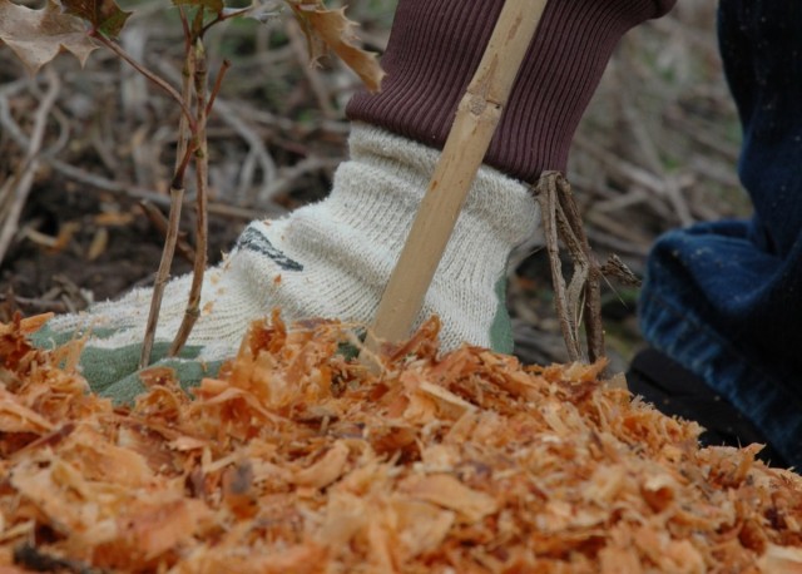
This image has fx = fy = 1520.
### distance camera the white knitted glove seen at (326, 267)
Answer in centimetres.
58.3

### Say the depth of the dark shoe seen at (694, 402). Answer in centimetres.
73.2

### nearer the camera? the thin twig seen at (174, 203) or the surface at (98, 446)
surface at (98, 446)

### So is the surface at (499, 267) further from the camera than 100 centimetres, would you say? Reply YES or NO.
NO

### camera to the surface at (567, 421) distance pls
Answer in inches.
18.5

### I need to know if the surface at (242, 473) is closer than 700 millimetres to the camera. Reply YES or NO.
YES

